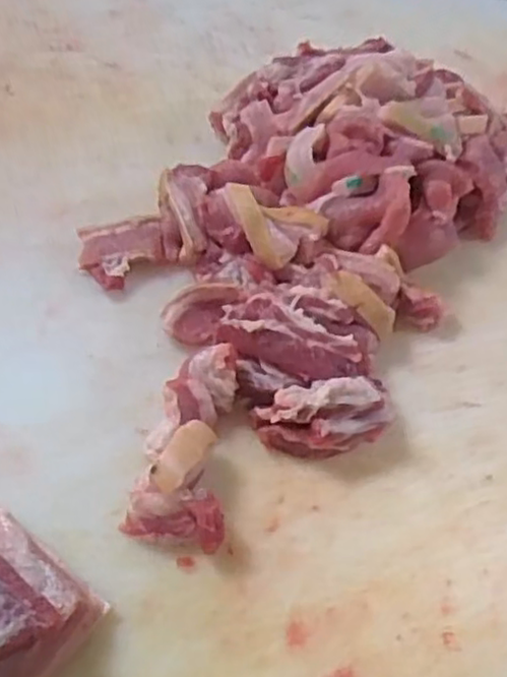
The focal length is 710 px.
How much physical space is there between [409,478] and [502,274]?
193mm

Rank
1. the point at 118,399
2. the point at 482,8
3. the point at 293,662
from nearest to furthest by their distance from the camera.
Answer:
the point at 293,662
the point at 118,399
the point at 482,8

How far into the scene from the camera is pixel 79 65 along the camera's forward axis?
62.5 cm

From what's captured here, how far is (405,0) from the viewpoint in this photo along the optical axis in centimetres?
76.2

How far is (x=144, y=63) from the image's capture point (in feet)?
2.107

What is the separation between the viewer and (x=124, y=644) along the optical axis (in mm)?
329

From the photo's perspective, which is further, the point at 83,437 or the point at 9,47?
the point at 9,47

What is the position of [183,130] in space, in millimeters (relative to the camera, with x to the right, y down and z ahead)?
(-57, -165, 583)

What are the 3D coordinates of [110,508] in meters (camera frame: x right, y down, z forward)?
(-0.078, 0.093, 0.374)

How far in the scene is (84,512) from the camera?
37.1cm

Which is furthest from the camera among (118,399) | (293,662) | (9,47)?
(9,47)

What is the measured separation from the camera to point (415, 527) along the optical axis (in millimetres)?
398

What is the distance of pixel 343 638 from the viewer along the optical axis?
352mm

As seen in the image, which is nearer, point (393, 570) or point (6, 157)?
point (393, 570)

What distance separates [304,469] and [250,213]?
16.8cm

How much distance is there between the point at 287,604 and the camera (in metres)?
0.357

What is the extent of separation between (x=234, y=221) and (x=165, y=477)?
18.7cm

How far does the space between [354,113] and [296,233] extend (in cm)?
11.0

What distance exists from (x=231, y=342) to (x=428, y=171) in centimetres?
20.4

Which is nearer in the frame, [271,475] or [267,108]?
[271,475]

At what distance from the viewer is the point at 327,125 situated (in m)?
0.526

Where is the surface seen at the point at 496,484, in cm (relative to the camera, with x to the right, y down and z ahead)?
(14.1, 8.6, 42.2)

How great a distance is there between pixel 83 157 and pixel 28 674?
38.6 cm
